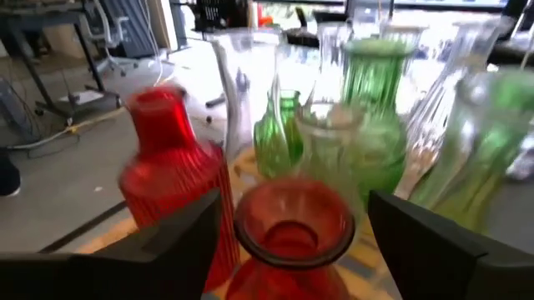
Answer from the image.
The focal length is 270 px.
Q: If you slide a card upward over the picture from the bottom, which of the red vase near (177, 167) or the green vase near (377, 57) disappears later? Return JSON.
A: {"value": "the green vase"}
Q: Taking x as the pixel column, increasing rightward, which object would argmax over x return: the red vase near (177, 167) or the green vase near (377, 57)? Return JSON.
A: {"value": "the green vase"}
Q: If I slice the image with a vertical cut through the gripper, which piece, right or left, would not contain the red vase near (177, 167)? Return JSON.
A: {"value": "right"}
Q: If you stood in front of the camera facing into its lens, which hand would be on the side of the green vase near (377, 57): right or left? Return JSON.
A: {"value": "left"}
